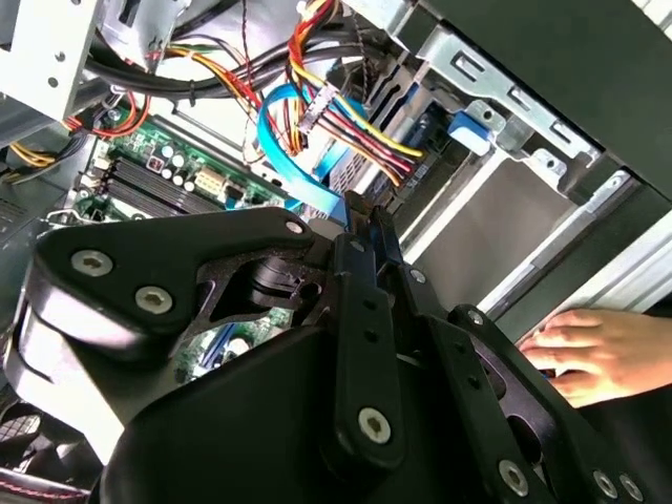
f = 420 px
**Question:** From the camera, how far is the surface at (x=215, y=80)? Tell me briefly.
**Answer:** Roughly 9.8 inches from the viewpoint.

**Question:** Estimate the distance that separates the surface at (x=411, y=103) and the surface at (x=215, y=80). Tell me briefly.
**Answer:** Straight line: 5.0 inches.

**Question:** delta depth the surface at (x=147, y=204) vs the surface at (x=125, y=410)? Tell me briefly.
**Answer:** Roughly 10.4 inches.

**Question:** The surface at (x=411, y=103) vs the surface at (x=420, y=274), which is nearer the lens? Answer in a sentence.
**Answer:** It's the surface at (x=420, y=274).

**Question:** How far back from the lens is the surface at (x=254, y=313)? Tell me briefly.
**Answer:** Estimated at 4.2 inches.

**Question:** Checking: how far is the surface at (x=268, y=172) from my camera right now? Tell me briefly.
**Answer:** About 13.1 inches.

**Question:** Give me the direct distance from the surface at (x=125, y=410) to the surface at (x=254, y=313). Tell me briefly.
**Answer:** ~1.8 inches

